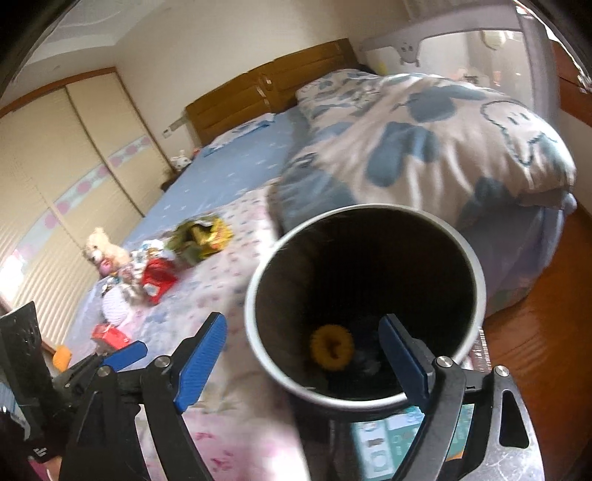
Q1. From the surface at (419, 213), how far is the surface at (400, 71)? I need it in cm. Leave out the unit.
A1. 143.0

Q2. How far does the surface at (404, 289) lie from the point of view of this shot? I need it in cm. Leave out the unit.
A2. 25.2

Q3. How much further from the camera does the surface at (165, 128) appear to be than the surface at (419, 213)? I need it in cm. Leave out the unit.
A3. 175.3

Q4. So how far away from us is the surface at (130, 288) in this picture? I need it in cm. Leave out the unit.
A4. 33.6

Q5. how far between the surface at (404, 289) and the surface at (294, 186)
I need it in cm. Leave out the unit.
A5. 22.7

